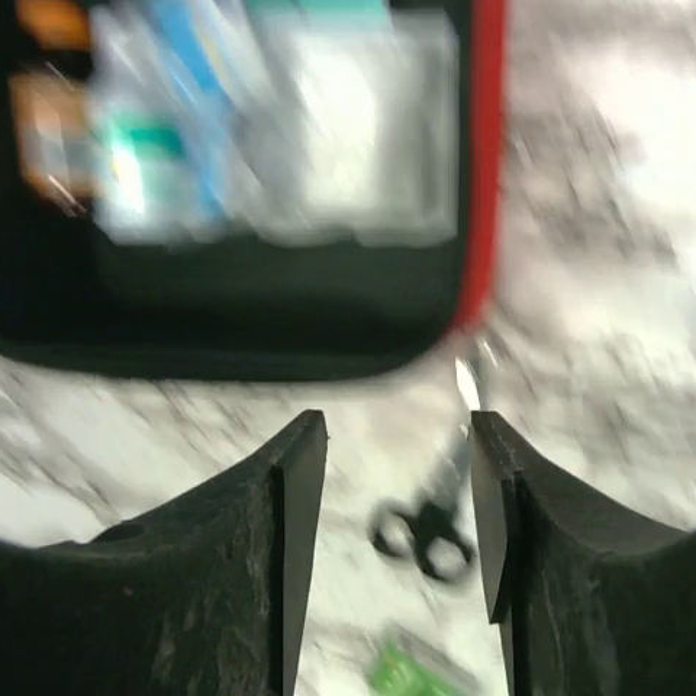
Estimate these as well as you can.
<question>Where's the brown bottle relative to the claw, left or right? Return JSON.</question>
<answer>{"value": "left"}</answer>
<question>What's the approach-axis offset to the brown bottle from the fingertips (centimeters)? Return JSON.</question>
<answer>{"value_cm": 19.7}</answer>
